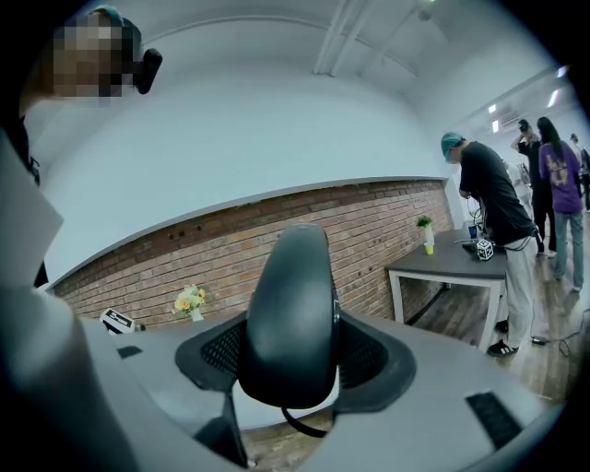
Along the camera's viewing axis, point (231, 324) is 76 millimeters out.
Looking through the camera, the handset at pixel (289, 313) is about 81 millimeters away.
Point (348, 226) has a depth from the camera of 925 millimeters.
